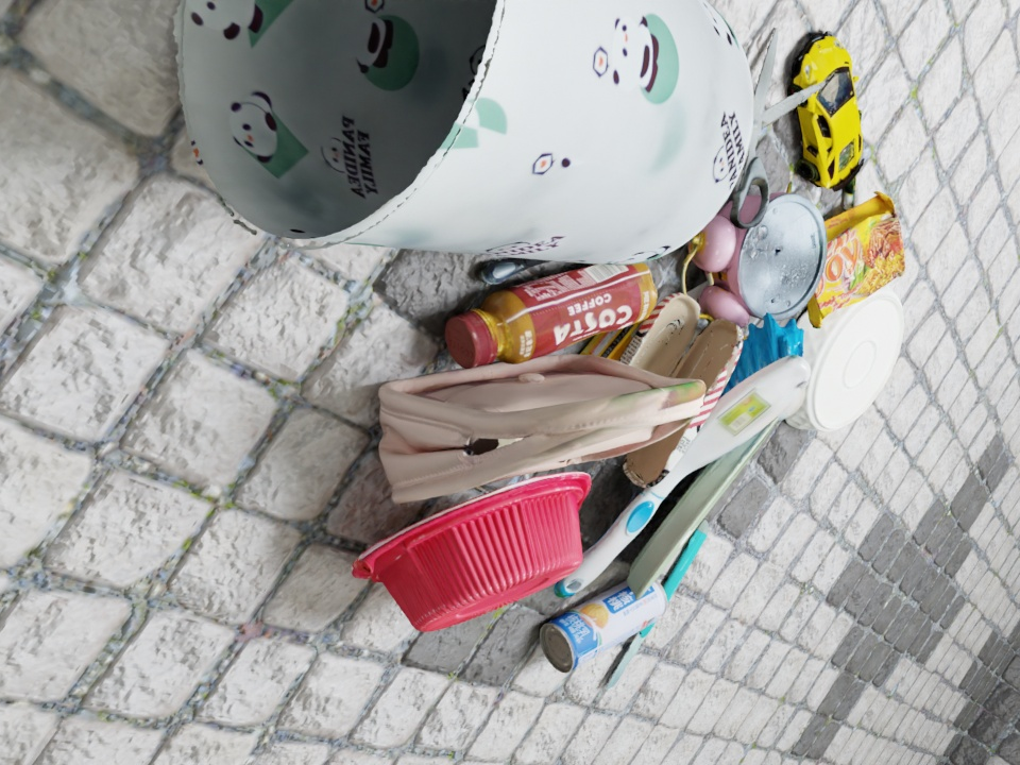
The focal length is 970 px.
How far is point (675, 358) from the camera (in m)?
0.79
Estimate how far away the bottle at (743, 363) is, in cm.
96.9
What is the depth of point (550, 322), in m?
0.73
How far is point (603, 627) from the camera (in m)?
0.98
